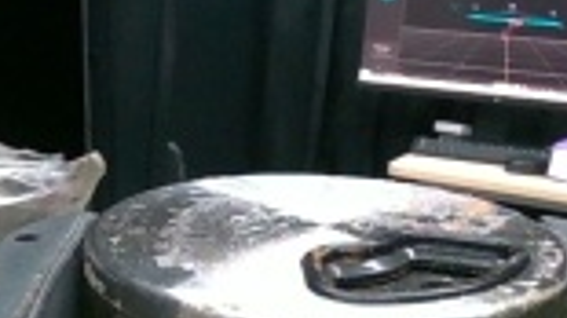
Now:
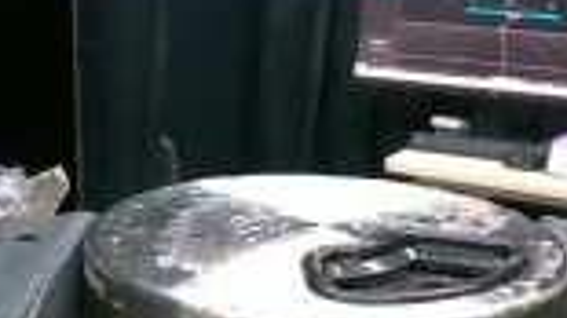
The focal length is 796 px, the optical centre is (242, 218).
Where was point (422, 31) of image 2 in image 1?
[426, 37]
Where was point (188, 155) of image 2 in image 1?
[194, 158]
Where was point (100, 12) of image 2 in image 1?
[108, 19]
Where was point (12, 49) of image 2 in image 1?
[22, 54]
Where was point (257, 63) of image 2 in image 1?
[263, 69]
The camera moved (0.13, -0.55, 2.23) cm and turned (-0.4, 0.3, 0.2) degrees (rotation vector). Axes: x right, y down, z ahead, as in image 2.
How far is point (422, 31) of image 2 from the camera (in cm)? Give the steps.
Same point in image 1: (426, 37)
Lens distortion: small
With the camera's turn undone = (426, 37) rotated by (0.4, -0.3, -0.2) degrees = (421, 31)
Parallax in x = 421 − 422 = -1 px, too small to triangulate
Estimated depth ≈ 169.7 cm
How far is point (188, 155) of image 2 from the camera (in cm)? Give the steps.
Same point in image 1: (194, 158)
Lens distortion: small
With the camera's turn undone = (194, 158) rotated by (0.4, -0.3, -0.2) degrees = (190, 153)
Parallax in x = 190 − 188 = 2 px, too small to triangulate
Estimated depth ≈ 170.5 cm
